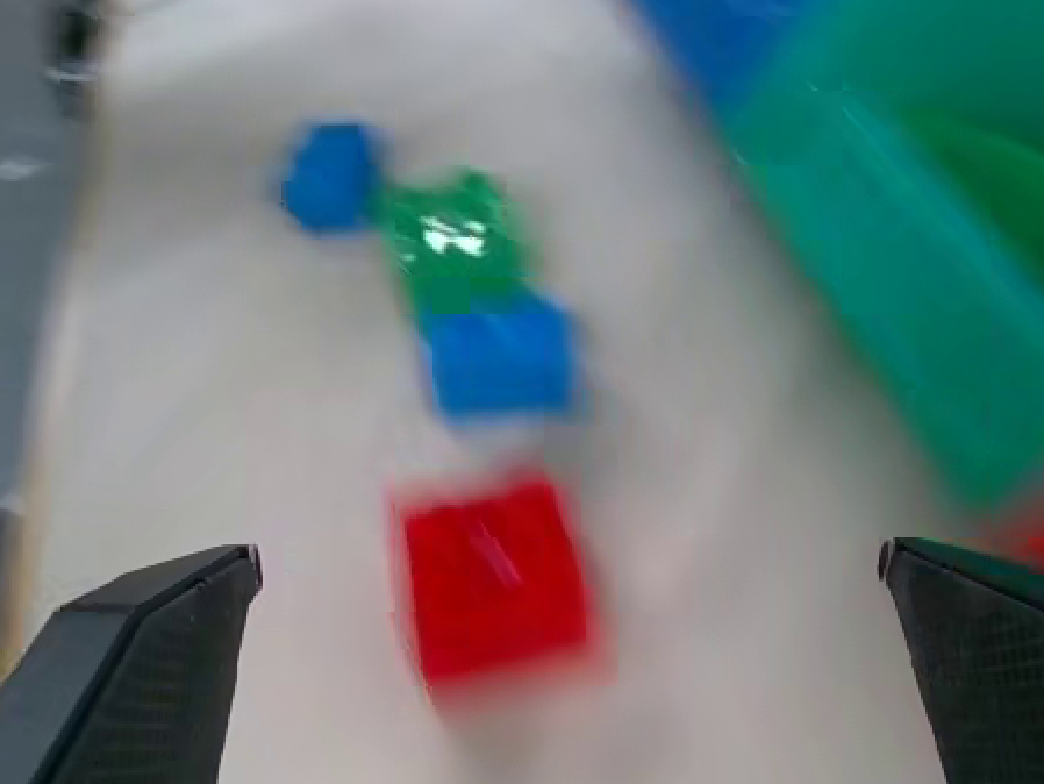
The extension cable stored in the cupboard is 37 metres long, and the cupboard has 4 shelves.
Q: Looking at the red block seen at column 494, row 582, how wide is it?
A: about 1.2 inches
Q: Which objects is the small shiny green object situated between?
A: The small shiny green object is situated between two blue objects.
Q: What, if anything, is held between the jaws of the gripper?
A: Nothing
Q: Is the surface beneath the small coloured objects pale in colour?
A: Yes, the surface beneath the small coloured objects is pale.
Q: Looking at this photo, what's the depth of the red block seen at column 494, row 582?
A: about 6.2 inches
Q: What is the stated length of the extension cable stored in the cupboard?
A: 37 metres
